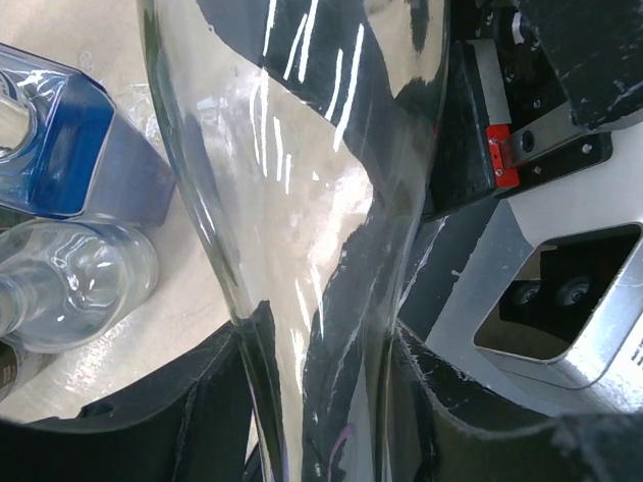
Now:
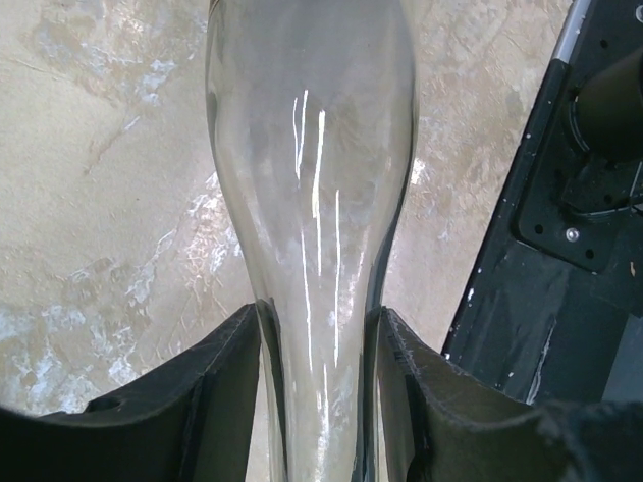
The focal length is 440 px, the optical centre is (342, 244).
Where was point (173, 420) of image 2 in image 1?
on the gripper
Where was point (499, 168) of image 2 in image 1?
hidden
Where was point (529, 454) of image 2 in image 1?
on the gripper
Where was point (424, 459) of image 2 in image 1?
on the gripper
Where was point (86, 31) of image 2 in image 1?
out of view
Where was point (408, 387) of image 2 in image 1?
on the gripper
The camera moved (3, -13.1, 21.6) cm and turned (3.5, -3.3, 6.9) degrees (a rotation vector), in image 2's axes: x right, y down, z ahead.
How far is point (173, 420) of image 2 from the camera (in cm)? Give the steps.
In image 1: it moves with the camera, so can't triangulate
Depth ≈ 6.9 cm
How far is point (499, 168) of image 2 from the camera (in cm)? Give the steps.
In image 1: hidden, so can't triangulate
Depth ≈ 29.5 cm
